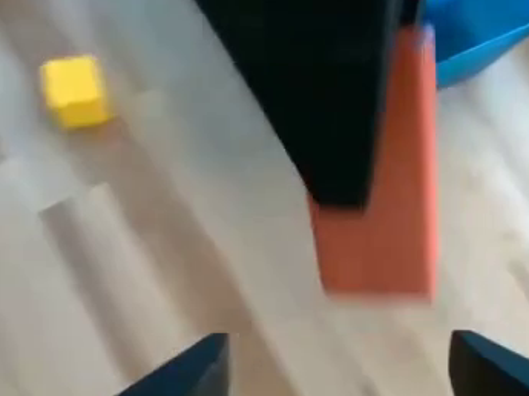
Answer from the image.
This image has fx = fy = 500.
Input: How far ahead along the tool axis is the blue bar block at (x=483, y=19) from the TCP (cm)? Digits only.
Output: 32.3
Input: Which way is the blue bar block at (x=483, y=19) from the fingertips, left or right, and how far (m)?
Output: right: 0.130
